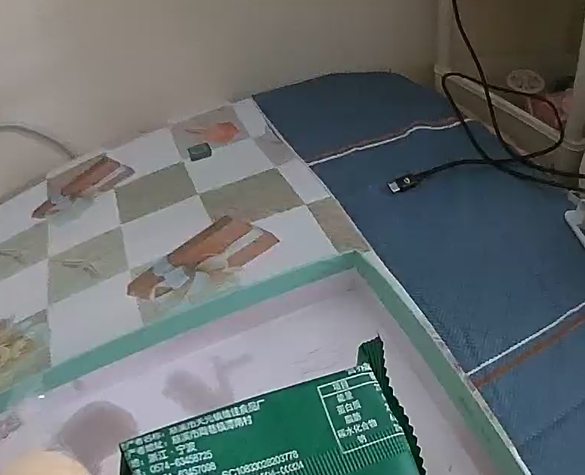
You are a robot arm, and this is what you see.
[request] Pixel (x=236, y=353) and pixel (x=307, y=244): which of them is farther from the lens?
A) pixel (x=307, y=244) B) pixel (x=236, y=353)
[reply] A)
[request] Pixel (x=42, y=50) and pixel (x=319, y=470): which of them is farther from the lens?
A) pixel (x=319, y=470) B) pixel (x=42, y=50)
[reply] B)
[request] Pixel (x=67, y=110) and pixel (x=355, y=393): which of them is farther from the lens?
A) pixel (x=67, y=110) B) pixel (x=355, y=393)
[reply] A)
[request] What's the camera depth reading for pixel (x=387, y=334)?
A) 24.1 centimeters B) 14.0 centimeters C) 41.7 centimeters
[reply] A)
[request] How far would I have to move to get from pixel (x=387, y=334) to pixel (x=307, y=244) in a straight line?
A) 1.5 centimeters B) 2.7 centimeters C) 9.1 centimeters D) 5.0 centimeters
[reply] C)
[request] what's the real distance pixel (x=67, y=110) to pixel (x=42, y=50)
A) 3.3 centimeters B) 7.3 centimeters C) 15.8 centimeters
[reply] B)
